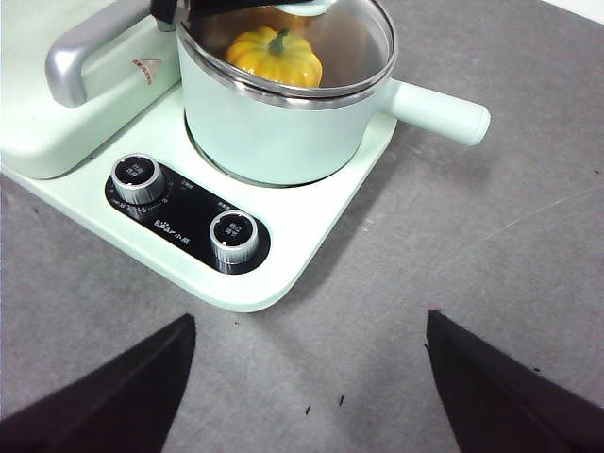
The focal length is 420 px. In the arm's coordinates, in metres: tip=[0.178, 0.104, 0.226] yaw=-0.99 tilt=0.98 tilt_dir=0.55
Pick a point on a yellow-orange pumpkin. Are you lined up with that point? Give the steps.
Yellow-orange pumpkin: pixel (274, 56)
Spot straight below the gripper: (293, 441)
Error right in the image ≈ -0.026 m
Error up in the image ≈ 0.256 m
Image right, in the arm's axes = (cos(yaw), sin(yaw)) = (cos(-0.99), sin(-0.99)) = (0.549, -0.836)
Image up, in the arm's axes = (-sin(yaw), cos(yaw)) = (0.836, 0.549)
Move = error right * image right + error up * image up = -0.026 * (0.549, -0.836) + 0.256 * (0.836, 0.549) = (0.200, 0.162) m
Goal = tip + move = (0.178, 0.104) + (0.200, 0.162) = (0.378, 0.266) m
Distance to move = sqrt(0.200^2 + 0.162^2) = 0.257 m
Lined up (within 0.02 m)? 0.257 >= 0.02, so no
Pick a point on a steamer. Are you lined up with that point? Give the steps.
Steamer: pixel (283, 123)
Spot straight below the gripper: (293, 441)
Error right in the image ≈ -0.014 m
Error up in the image ≈ 0.165 m
Image right, in the arm's axes = (cos(yaw), sin(yaw)) = (cos(-0.99), sin(-0.99)) = (0.549, -0.836)
Image up, in the arm's axes = (-sin(yaw), cos(yaw)) = (0.836, 0.549)
Move = error right * image right + error up * image up = -0.014 * (0.549, -0.836) + 0.165 * (0.836, 0.549) = (0.130, 0.102) m
Goal = tip + move = (0.178, 0.104) + (0.130, 0.102) = (0.308, 0.206) m
Distance to move = sqrt(0.130^2 + 0.102^2) = 0.165 m
Lined up (within 0.02 m)? 0.165 >= 0.02, so no
